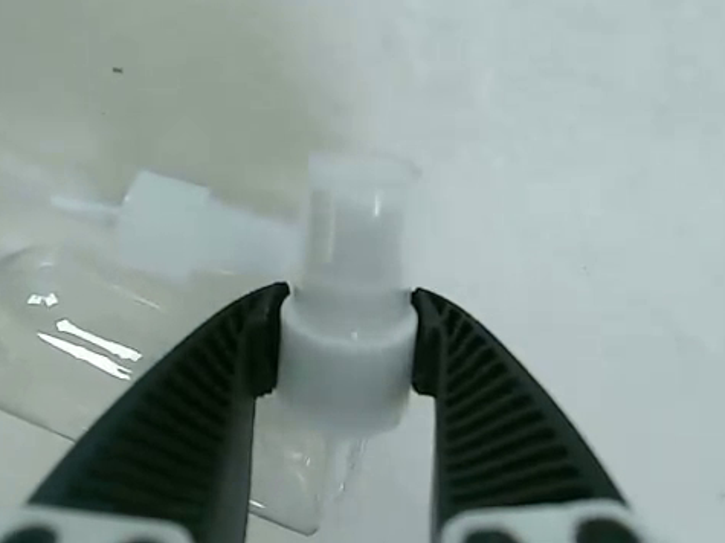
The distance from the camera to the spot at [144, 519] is 83 millimetres.
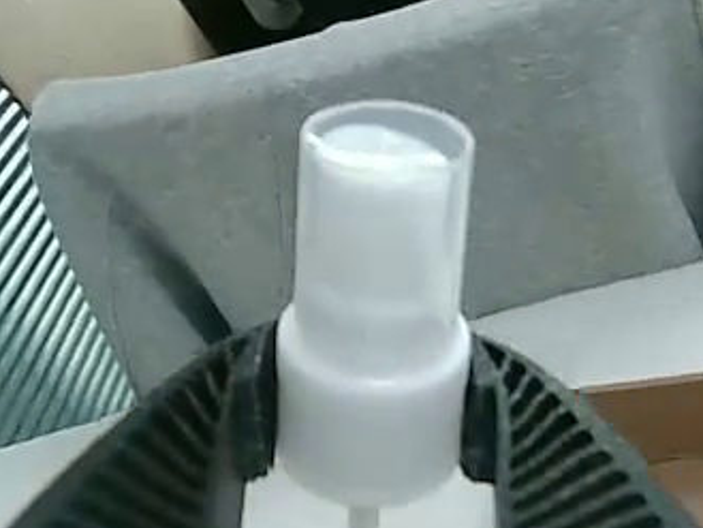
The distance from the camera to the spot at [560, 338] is 528 millimetres.
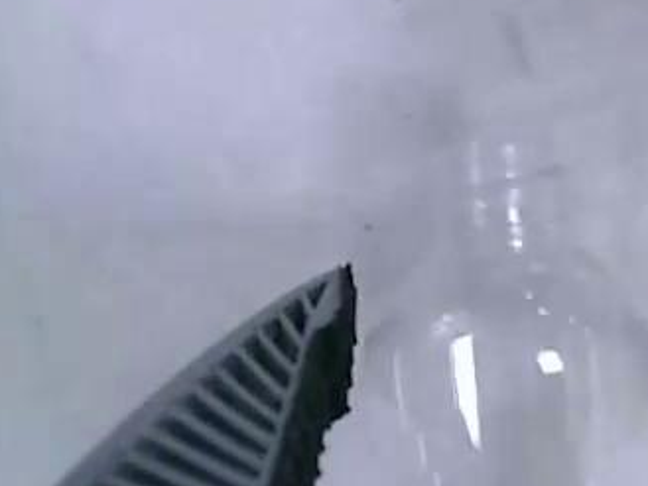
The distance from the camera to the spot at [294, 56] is 147 millimetres.
